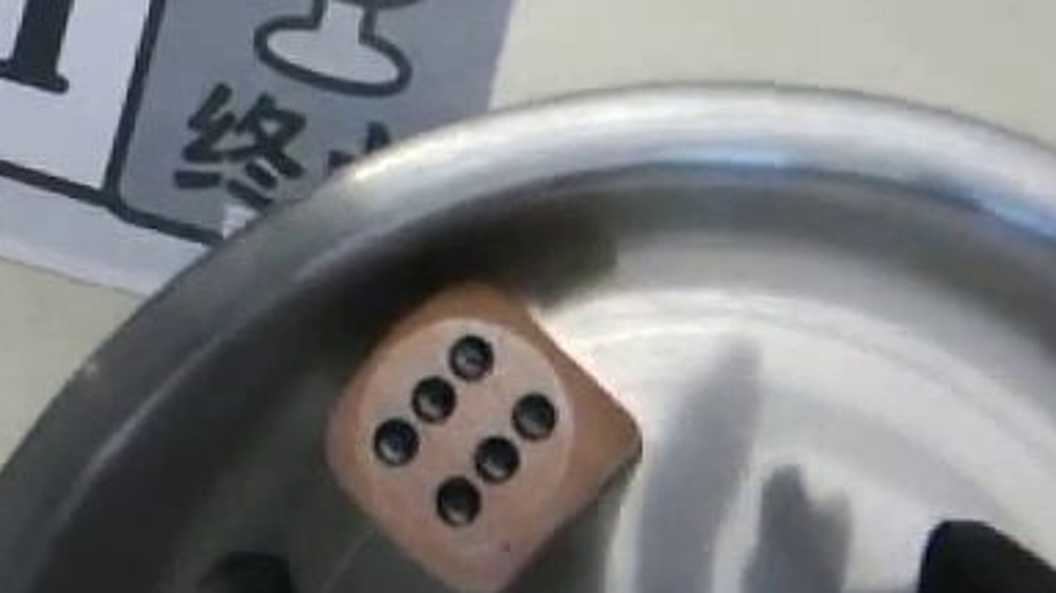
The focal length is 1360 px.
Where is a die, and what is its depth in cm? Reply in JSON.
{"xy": [472, 437], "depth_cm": 15.5}
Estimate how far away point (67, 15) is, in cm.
19.1
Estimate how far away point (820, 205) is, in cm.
15.6
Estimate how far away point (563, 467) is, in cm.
15.5
